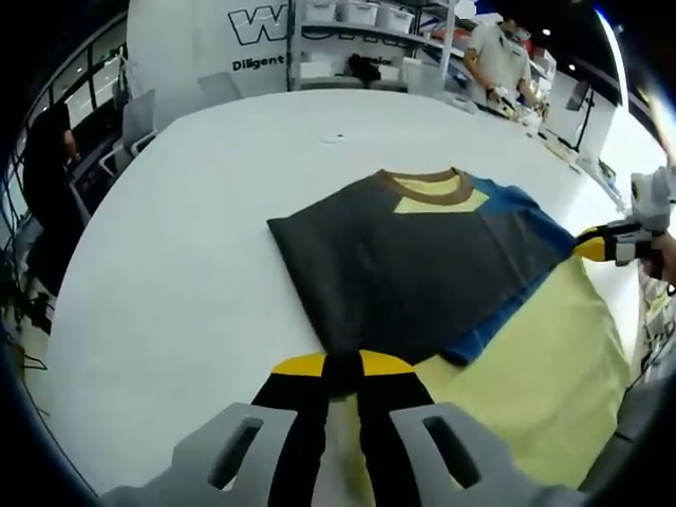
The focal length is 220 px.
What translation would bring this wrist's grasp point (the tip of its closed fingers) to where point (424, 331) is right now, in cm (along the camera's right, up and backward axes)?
(5.3, 0.2, -0.4)

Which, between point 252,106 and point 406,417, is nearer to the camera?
point 406,417

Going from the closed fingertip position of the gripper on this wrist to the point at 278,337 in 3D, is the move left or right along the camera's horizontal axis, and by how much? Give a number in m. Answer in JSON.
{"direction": "left", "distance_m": 0.038}

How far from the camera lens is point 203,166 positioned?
27.5cm

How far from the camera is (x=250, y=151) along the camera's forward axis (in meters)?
0.301

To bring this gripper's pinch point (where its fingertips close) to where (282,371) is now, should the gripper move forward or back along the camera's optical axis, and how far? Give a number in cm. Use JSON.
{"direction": "back", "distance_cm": 4.0}

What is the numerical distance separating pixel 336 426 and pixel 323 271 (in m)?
0.102

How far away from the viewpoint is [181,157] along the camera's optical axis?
0.307m

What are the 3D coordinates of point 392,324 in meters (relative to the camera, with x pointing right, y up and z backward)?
(0.030, -0.044, -0.131)

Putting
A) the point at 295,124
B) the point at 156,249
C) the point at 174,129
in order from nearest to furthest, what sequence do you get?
the point at 156,249
the point at 295,124
the point at 174,129

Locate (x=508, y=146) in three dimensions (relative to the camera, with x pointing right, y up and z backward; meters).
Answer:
(0.493, 0.320, -0.478)

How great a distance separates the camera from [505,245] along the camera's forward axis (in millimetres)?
186

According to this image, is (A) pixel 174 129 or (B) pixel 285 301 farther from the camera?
(A) pixel 174 129

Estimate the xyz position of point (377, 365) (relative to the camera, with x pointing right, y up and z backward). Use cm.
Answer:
(1.5, -5.0, -9.0)

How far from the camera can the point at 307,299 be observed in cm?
14.3

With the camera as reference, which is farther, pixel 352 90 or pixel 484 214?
pixel 352 90

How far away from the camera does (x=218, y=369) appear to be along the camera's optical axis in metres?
0.110

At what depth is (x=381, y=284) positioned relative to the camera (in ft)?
0.494

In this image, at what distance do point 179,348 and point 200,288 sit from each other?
0.050m

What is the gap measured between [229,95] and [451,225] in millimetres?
1953

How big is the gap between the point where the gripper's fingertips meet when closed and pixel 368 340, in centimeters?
1.7

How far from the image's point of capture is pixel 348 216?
0.652 feet

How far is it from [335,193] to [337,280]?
10.6cm

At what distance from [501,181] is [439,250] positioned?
25.0 centimetres

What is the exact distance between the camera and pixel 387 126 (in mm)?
403

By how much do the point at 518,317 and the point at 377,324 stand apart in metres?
0.121

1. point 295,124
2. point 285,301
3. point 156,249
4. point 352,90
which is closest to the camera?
point 285,301
